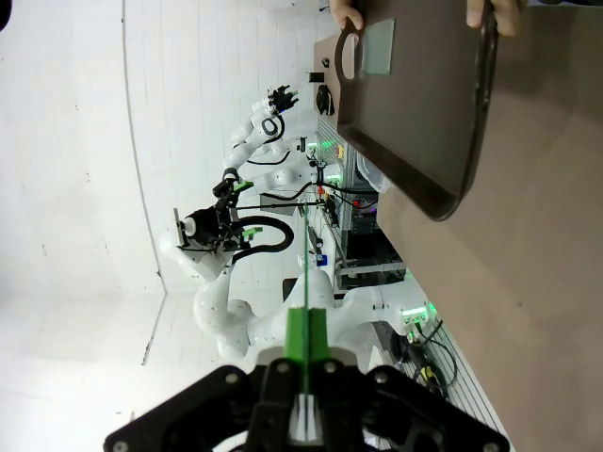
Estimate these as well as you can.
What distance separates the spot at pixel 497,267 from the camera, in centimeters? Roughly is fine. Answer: 47
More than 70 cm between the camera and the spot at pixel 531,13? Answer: No
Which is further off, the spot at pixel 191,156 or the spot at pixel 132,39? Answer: spot at pixel 191,156
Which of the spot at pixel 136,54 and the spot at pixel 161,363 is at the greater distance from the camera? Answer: spot at pixel 161,363
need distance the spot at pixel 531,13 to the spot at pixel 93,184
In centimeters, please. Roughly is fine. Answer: 368
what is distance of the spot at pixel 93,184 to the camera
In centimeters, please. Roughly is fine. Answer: 302
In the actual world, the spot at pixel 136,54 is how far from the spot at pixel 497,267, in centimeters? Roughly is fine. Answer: 322
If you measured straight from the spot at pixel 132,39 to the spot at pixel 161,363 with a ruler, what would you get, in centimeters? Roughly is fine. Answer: 311
